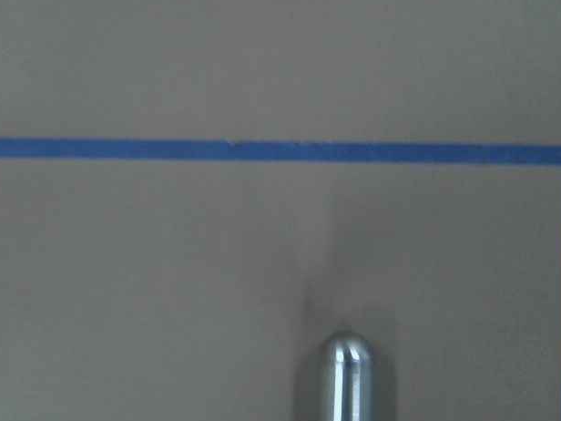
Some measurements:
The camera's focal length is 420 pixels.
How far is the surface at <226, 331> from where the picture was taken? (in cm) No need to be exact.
Somewhere near 21 centimeters.
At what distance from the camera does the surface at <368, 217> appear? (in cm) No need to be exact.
Around 21 centimeters.
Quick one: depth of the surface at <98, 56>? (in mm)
212 millimeters from the camera.
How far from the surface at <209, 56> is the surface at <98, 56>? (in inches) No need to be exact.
That's roughly 2 inches.
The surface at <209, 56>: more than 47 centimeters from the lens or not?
no
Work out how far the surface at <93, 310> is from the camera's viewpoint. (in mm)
The surface at <93, 310> sits about 211 millimeters away.
